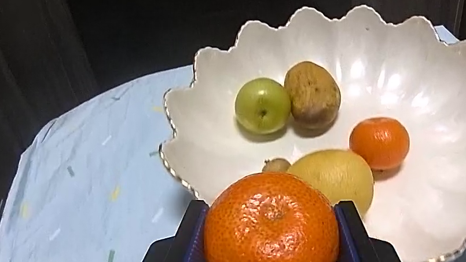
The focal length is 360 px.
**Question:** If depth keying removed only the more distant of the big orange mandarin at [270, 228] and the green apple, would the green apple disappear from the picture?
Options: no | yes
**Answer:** yes

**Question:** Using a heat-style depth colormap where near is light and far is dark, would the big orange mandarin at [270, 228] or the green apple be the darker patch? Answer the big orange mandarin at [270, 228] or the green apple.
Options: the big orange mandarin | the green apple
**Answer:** the green apple

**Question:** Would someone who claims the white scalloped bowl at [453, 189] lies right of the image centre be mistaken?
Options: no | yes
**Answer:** no

